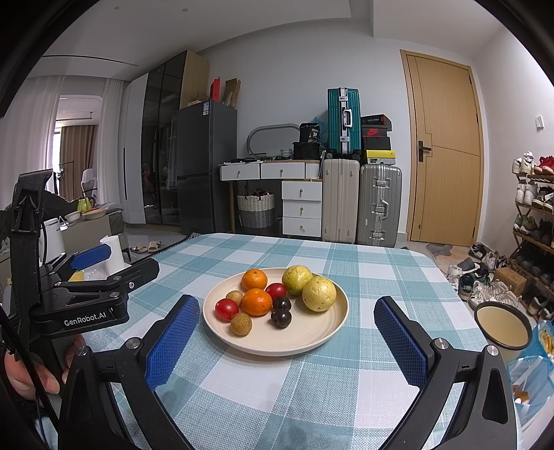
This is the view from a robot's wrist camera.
Input: Measure the width of the brown round fruit @ [241, 322] from the image. No need to be exact.
Output: 24mm
Input: Compute the norm of the vector from the brown round fruit @ [241, 322] to the red tomato @ [225, 308]. No need to be exact.
Output: 34mm
